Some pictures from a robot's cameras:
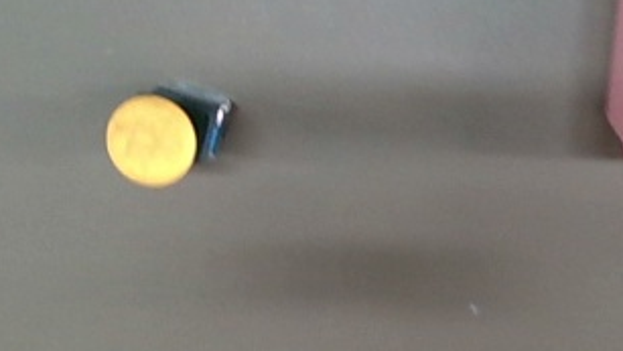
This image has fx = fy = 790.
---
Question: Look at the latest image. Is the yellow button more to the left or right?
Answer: Left

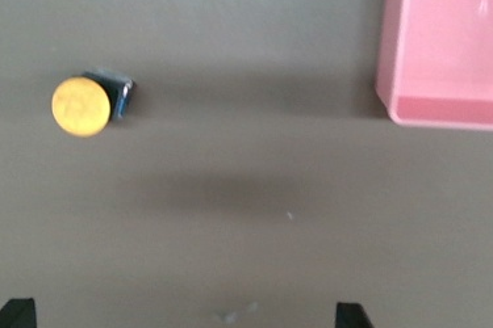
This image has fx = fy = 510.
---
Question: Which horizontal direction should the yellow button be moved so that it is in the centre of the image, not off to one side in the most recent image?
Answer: Right

